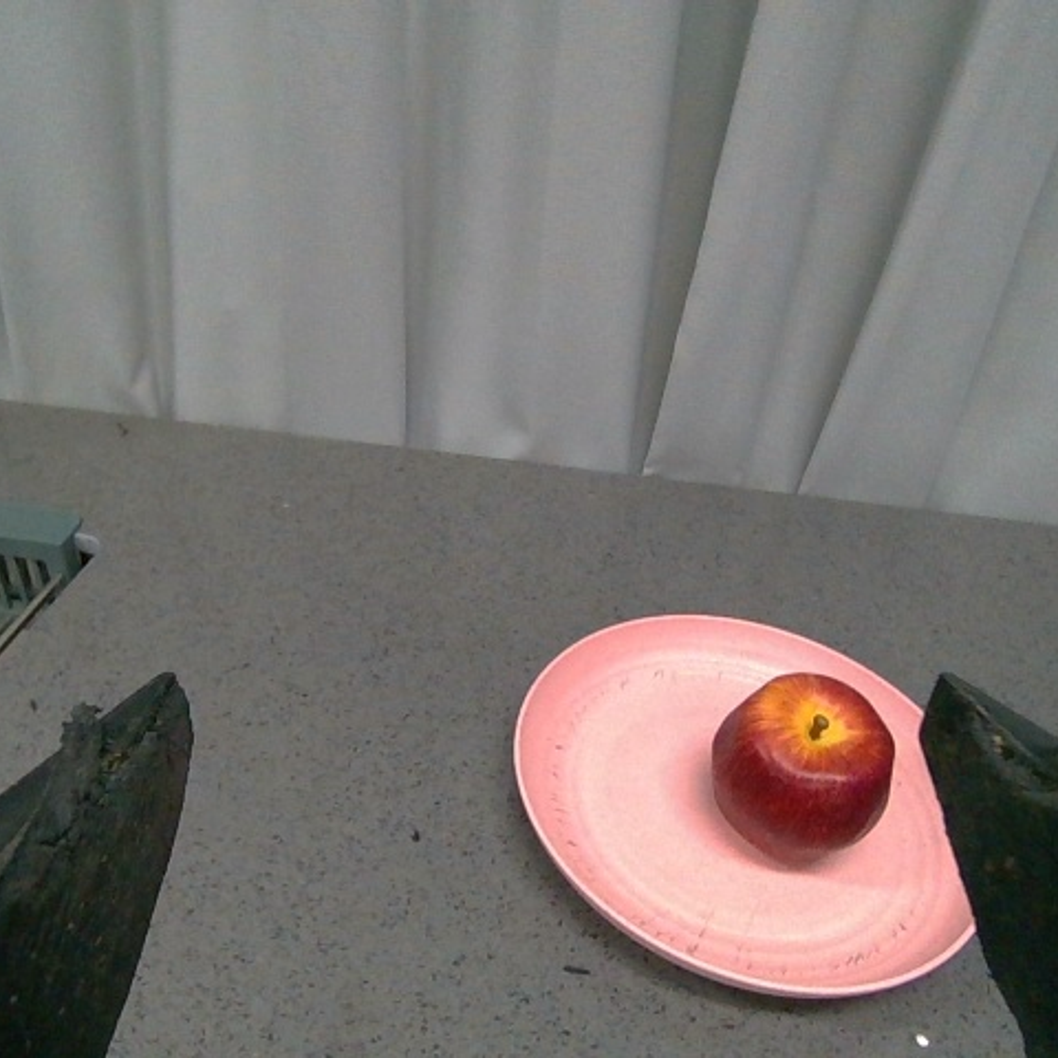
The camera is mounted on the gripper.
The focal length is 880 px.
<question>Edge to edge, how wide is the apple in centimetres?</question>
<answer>The width across the apple works out to 8.2 cm.</answer>
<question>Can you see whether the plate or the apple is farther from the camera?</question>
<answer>Comparing the plate with the apple, the object at greater depth is the plate.</answer>
